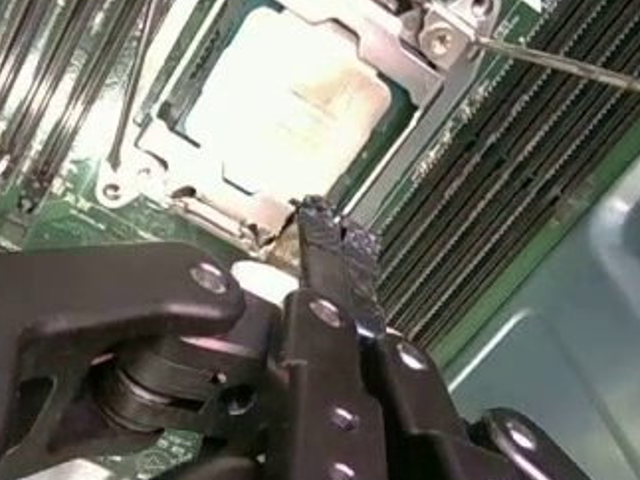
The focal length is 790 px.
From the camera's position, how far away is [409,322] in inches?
9.62

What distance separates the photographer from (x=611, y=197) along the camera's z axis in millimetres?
232

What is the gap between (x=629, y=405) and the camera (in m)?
0.185

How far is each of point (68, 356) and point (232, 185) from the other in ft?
0.423

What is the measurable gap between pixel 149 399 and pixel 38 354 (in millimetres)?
24

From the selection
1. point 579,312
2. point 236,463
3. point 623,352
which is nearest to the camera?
point 236,463

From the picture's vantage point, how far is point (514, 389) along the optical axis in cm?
22.4

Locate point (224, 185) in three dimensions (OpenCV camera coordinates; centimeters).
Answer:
(-2.6, -1.5, 21.5)

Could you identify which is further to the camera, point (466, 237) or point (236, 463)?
point (466, 237)

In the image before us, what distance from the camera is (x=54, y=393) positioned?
9.2 cm

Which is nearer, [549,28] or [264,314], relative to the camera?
[264,314]

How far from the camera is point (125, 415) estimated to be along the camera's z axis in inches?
4.12

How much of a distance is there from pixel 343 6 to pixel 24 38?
80 millimetres

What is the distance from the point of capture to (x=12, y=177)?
20.8cm

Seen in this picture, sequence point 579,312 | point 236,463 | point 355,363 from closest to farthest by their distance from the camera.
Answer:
1. point 236,463
2. point 355,363
3. point 579,312

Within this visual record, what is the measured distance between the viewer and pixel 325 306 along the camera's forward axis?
123 mm

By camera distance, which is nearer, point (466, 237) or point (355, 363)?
point (355, 363)

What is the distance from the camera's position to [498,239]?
9.23 inches

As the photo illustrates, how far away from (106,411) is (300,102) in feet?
0.390

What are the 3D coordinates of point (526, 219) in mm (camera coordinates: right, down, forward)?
(59, -5, 232)

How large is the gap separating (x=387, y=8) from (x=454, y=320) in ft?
0.317

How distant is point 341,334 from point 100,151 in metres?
0.124

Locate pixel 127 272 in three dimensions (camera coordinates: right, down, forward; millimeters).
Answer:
(-25, 4, 103)
